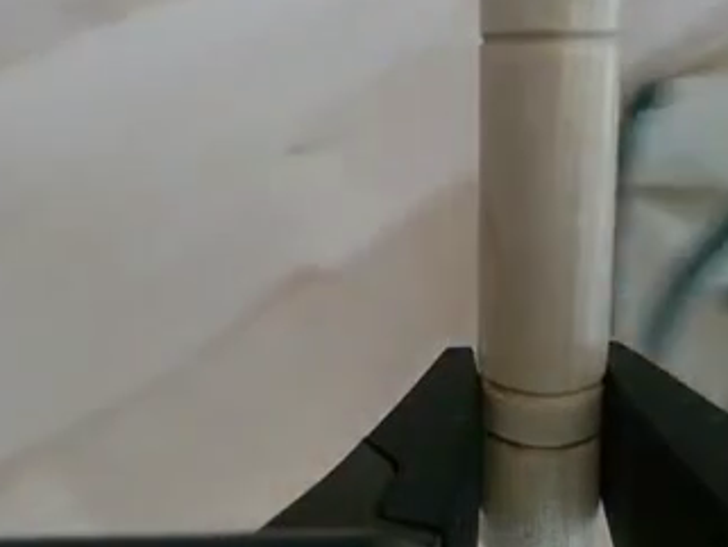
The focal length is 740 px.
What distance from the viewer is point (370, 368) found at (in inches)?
9.80

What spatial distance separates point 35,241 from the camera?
0.20 metres

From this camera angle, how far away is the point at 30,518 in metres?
0.21

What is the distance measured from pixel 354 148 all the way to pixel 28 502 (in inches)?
5.35

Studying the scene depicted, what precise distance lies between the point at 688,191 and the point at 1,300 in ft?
0.67

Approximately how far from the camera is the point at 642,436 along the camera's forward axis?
0.07 metres

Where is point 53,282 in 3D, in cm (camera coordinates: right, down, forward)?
(-8.1, 0.2, 20.6)

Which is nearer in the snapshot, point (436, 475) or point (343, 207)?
point (436, 475)

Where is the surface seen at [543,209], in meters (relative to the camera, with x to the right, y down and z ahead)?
(0.020, -0.007, 0.081)

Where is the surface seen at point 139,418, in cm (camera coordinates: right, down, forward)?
(-6.2, 4.1, 21.8)

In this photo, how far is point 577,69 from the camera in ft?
0.25

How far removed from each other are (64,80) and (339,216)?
0.283 ft

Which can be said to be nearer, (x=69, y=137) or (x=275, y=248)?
(x=69, y=137)

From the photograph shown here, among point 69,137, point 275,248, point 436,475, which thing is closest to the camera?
point 436,475

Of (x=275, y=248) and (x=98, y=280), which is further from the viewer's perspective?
(x=275, y=248)

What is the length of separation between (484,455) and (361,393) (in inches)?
6.15

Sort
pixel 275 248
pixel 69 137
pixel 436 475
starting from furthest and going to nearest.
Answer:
pixel 275 248, pixel 69 137, pixel 436 475

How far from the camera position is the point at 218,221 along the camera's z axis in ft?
0.73

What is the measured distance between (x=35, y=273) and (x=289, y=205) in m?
0.07

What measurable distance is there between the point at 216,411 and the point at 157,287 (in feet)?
0.14

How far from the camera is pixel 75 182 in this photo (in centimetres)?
20.6

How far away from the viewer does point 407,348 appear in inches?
10.02

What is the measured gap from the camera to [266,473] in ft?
0.77
